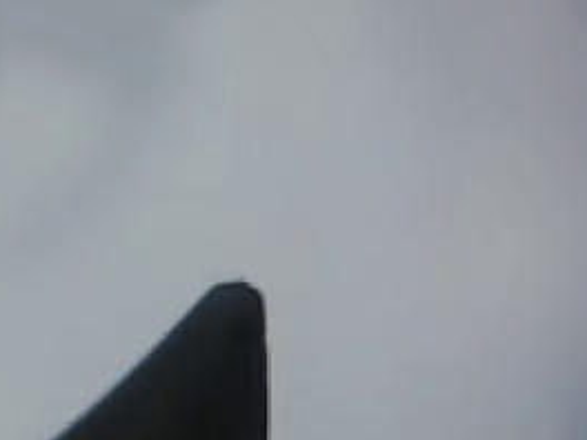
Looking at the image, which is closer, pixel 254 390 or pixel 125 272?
pixel 254 390

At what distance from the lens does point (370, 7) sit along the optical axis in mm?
269

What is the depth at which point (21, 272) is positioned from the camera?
27.5 centimetres

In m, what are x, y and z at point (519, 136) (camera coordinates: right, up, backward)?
(0.058, 0.021, -0.279)

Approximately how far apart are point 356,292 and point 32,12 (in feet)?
0.342

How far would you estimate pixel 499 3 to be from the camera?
0.891 feet

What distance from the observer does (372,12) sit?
10.61 inches

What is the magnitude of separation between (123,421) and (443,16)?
19.6 centimetres

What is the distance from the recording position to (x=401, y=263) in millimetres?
283

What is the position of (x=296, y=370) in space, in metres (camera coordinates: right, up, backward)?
(0.001, -0.037, -0.285)

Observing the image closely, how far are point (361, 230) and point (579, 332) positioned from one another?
0.065 metres

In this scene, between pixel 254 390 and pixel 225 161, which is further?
pixel 225 161

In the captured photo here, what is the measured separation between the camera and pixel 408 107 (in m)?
0.275

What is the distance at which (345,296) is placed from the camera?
283 millimetres

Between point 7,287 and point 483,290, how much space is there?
0.116 m

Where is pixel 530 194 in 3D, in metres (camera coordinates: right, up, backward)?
(0.061, 0.006, -0.282)

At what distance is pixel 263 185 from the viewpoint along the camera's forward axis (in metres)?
0.276

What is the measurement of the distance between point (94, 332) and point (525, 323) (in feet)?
0.355

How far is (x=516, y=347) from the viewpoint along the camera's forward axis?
0.949 feet

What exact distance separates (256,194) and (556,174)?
78 mm
